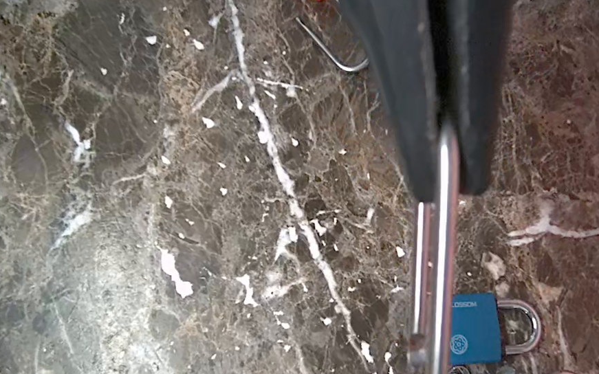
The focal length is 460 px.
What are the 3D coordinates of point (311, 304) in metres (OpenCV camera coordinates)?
(0.008, 0.066, 0.270)

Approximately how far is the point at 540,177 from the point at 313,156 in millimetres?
148

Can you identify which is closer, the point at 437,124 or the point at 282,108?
the point at 437,124

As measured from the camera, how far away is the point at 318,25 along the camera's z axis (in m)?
0.34

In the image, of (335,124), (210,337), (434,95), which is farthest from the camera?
(335,124)

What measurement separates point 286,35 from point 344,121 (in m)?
0.07

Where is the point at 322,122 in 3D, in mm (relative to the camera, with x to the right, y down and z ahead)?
(17, -37, 312)

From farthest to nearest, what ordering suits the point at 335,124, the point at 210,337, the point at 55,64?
the point at 55,64 > the point at 335,124 > the point at 210,337

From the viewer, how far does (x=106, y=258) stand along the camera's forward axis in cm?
28.8

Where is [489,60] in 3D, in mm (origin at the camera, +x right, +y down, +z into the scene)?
(31, -19, 75)

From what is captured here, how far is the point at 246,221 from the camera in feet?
0.96

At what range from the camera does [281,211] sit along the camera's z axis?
0.959 feet

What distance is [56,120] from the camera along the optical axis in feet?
1.06

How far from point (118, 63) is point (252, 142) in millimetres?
103

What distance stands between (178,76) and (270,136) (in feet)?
0.24

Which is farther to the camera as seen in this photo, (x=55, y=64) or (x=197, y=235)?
(x=55, y=64)

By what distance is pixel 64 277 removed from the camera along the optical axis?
286 millimetres

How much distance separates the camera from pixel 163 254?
287mm

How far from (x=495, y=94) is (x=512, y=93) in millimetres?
267

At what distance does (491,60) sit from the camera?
0.07 meters

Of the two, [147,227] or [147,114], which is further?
[147,114]

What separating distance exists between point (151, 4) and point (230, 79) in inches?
3.03

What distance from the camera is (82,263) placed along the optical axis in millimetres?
288
